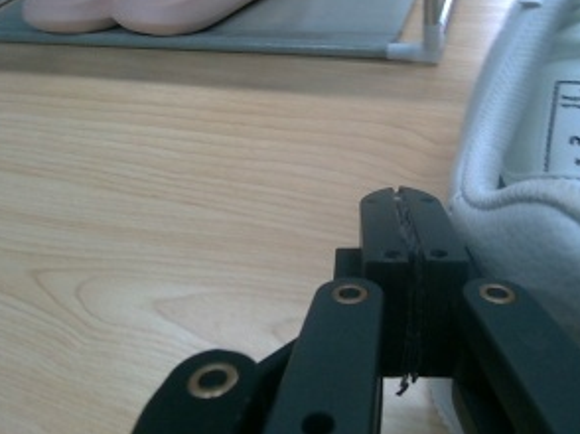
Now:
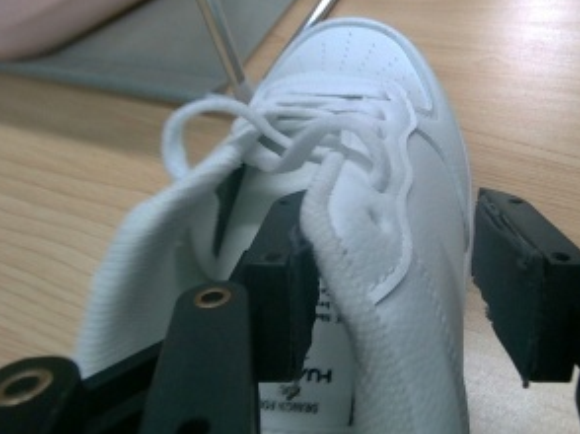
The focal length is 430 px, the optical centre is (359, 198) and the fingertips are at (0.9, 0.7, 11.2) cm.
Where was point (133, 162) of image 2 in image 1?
[335, 101]
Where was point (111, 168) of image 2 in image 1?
[314, 107]
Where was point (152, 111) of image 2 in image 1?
[329, 64]
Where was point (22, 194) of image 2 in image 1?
[235, 132]
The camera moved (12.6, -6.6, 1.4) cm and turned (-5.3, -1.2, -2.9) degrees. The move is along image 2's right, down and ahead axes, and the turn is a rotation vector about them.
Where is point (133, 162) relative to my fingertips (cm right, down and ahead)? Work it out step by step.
In image 1: (335, 101)
Lens distortion: small
Corrected for the turn = (335, 101) rotated by (5.3, 1.2, 2.9) degrees = (350, 57)
Disparity in x = 350 - 133 = 217 px
Pixels from centre = 350 - 359 = -9 px
Depth = (focal length × move right - pixels from centre × move ahead) / disparity = (430 × 12.6 - (-9) × 1.4) / 217 = (5418 - (-12.6)) / 217 = 5430.6 / 217 = 25.0 cm
Right of the camera ≈ -13.3 cm
Down from the camera ≈ -2.1 cm
Offset = (right, down, depth) - fingertips = (-13.3, -2.1, 25.0) - (0.9, 0.7, 11.2) = (-14.2, -2.8, 13.8) cm
Between the fingers? no
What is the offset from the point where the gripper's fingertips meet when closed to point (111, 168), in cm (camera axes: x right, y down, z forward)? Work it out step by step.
In image 1: (314, 107)
Lens distortion: small
Corrected for the turn = (314, 107) rotated by (5.3, 1.2, 2.9) degrees = (328, 63)
Disparity in x = 328 - 111 = 217 px
Pixels from centre = 328 - 359 = -31 px
Depth = (focal length × move right - pixels from centre × move ahead) / disparity = (430 × 12.6 - (-31) × 1.4) / 217 = (5418 - (-43.4)) / 217 = 5461.4 / 217 = 25.2 cm
Right of the camera ≈ -14.7 cm
Down from the camera ≈ -1.7 cm
Offset = (right, down, depth) - fingertips = (-14.7, -1.7, 25.2) - (0.9, 0.7, 11.2) = (-15.6, -2.4, 14.0) cm
Between the fingers? no
